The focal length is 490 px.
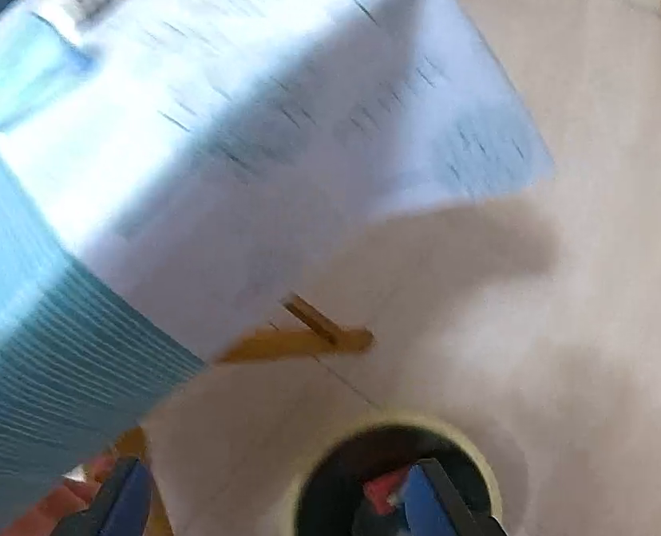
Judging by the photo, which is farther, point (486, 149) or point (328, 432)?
point (328, 432)

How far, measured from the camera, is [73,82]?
0.905ft

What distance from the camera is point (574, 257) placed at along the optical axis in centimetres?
92.8

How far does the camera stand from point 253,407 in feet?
2.995

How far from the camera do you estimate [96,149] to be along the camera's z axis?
0.749ft

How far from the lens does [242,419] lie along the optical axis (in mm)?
903

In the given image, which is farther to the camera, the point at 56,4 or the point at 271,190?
the point at 56,4

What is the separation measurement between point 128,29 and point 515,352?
2.630ft

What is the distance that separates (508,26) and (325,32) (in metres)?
1.458

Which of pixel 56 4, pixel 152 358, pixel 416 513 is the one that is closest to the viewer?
pixel 416 513

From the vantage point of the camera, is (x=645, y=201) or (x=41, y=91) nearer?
(x=41, y=91)

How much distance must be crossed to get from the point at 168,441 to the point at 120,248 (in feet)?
2.749

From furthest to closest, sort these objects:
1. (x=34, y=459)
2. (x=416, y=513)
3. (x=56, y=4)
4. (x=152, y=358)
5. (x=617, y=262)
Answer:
1. (x=617, y=262)
2. (x=56, y=4)
3. (x=152, y=358)
4. (x=34, y=459)
5. (x=416, y=513)

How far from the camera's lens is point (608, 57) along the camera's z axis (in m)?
1.220

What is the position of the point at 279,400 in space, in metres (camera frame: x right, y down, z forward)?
(-0.097, 0.251, 0.909)

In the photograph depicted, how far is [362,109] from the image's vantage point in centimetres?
28.1

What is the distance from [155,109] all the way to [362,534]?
0.704 meters

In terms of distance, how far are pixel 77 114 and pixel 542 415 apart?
2.687 ft

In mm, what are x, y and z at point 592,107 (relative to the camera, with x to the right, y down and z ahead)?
(703, -452, 1132)

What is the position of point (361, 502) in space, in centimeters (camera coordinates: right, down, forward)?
(5.7, 37.5, 72.8)

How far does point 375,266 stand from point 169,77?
80.5 cm

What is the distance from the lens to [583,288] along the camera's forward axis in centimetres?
89.0

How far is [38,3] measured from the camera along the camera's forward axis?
0.311m
